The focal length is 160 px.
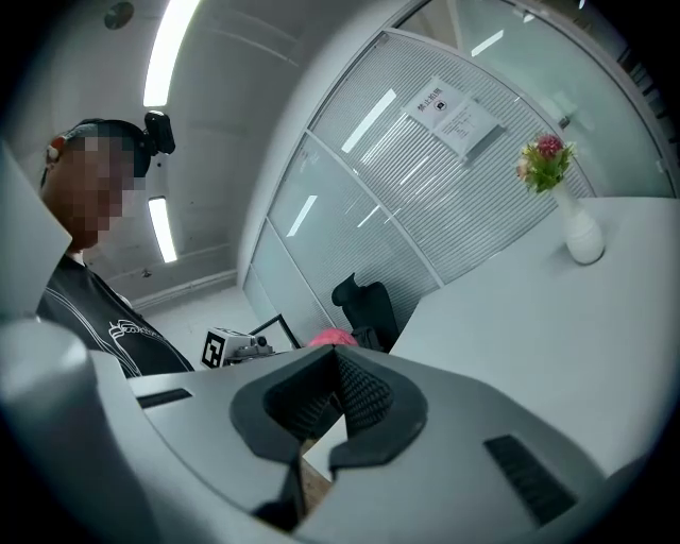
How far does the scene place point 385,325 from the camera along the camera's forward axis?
1.042m

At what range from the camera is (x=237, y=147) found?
6.283 ft

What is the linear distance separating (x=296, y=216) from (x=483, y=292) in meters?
1.617

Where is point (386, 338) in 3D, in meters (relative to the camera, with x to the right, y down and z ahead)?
(0.327, 0.486, 1.043)

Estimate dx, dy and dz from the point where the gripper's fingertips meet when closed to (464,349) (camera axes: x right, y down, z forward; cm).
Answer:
(34.3, 16.2, 23.2)

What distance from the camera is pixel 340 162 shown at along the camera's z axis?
1107 mm

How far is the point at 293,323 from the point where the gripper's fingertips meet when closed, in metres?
2.377

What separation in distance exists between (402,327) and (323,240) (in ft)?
3.297

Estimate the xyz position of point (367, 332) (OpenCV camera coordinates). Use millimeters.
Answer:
(192, 437, 1056)

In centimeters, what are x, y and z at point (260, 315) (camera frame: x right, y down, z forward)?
(-163.4, 96.5, 308.5)

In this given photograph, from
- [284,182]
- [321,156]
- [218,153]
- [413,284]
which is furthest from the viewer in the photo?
[218,153]

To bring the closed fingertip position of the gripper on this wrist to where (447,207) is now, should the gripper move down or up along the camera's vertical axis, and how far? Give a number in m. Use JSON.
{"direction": "up", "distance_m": 0.402}

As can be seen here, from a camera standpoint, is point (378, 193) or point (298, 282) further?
point (298, 282)

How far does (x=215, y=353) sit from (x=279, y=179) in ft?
5.977

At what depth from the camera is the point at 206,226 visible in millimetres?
2760

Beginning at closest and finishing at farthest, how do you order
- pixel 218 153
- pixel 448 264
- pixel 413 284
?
1. pixel 448 264
2. pixel 413 284
3. pixel 218 153

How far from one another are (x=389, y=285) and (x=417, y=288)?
0.673 feet

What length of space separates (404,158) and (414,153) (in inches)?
2.89

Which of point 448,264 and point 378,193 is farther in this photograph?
point 378,193

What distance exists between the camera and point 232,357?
0.616ft

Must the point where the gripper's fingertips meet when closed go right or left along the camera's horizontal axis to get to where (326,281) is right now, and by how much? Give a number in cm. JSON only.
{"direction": "left", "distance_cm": 11.7}

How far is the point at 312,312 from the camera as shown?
73.44 inches

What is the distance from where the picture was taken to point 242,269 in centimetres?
300.6

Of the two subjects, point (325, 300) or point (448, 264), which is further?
point (325, 300)

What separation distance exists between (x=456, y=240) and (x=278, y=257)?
1898 mm

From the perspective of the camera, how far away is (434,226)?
86.0 cm

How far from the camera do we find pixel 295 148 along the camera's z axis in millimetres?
1307
